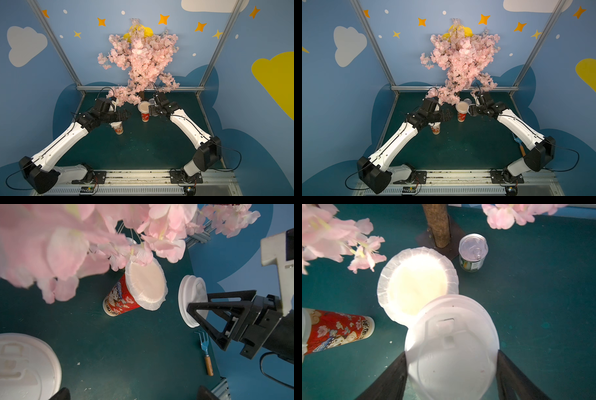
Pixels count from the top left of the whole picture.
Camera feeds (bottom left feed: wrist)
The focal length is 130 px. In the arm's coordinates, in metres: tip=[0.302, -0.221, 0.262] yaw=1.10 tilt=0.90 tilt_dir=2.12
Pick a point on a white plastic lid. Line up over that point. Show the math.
White plastic lid: at (2, 376)
Spot straight below the gripper: (75, 363)
Gap right in the picture: about -0.089 m
Gap up in the picture: about 0.004 m
Picture right, in the arm's axes = (cos(yaw), sin(yaw)) = (cos(1.10), sin(1.10)) = (0.454, 0.891)
Picture up, in the arm's axes = (-sin(yaw), cos(yaw)) = (-0.891, 0.454)
Move = gap right * picture right + gap up * picture up = -0.089 * (0.454, 0.891) + 0.004 * (-0.891, 0.454) = (-0.044, -0.077) m
New position = tip + move = (0.302, -0.221) + (-0.044, -0.077) = (0.258, -0.298) m
Distance to move = sqrt((-0.044)^2 + (-0.077)^2) = 0.089 m
Lined up already (within 0.02 m)? 0.089 >= 0.02, so no
